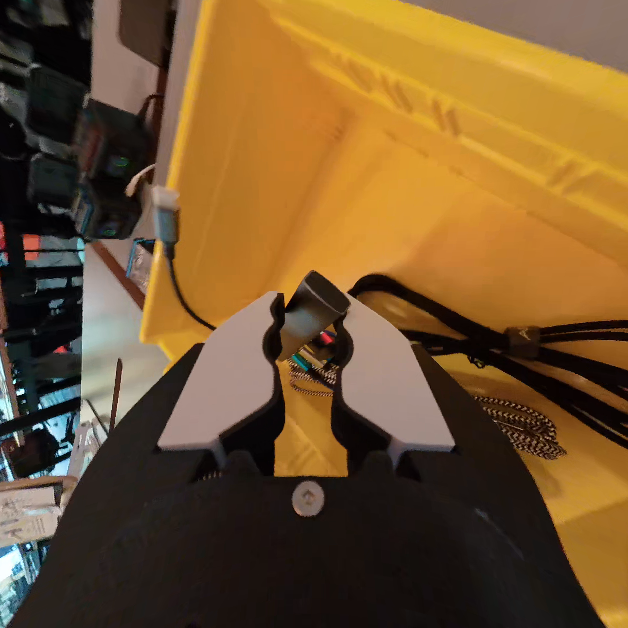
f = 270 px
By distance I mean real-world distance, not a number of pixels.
Next, the distance between point (538,390) and point (241,292). Answer: 21.6 cm
How far from the camera would you say point (13,252) is? Answer: 133.1 cm
Depth-wise, which is further back, point (460,98) or point (616,522)? Answer: Point (616,522)
